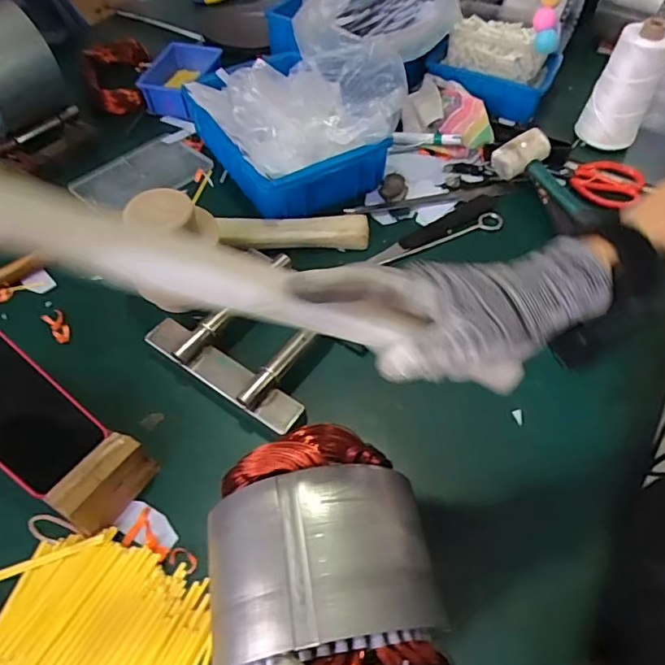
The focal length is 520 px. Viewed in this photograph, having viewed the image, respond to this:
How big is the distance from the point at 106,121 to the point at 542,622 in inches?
34.08

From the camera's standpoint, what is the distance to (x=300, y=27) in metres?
0.739

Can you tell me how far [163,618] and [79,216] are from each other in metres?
0.341

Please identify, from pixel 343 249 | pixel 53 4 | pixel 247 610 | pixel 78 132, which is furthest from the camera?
pixel 53 4

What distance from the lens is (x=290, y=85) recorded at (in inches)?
27.36

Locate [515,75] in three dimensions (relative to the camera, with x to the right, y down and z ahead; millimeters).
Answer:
(283, -399, 813)

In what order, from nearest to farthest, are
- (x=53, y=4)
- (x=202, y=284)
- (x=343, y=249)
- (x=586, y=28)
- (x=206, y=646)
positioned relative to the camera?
(x=202, y=284) → (x=206, y=646) → (x=343, y=249) → (x=53, y=4) → (x=586, y=28)

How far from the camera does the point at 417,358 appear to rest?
0.896 feet

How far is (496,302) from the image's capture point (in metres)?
0.287

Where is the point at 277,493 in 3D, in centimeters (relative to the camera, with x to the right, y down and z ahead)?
(-3.5, 10.4, 33.8)

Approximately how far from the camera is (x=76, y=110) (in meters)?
0.761

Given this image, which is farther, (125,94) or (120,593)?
(125,94)

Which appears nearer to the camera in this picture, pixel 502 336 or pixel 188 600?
pixel 502 336

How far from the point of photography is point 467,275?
30.1 centimetres

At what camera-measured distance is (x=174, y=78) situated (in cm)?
89.4

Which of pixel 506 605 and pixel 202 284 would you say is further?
pixel 506 605

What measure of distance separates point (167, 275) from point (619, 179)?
722mm

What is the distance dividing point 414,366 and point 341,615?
0.148 m

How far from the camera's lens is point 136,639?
1.375 feet

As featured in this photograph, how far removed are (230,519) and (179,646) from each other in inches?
6.07

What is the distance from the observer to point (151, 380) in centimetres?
56.7

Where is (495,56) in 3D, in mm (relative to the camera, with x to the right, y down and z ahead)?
(250, -424, 804)

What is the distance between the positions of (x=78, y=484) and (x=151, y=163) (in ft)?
1.618
